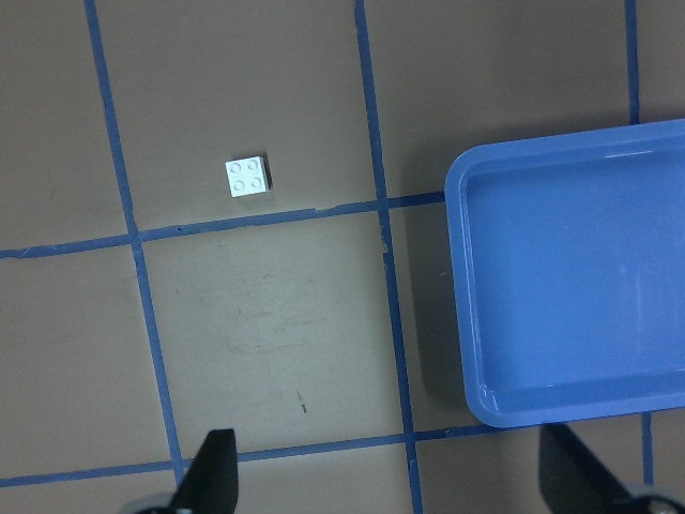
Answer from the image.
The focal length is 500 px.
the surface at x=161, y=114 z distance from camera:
46.1 cm
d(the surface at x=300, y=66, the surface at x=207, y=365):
30.2 cm
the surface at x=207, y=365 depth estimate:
49.7 cm
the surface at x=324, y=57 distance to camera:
45.2 cm
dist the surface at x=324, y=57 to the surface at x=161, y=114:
16.0 cm
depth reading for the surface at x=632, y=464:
50.6 cm
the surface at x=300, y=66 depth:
45.3 cm
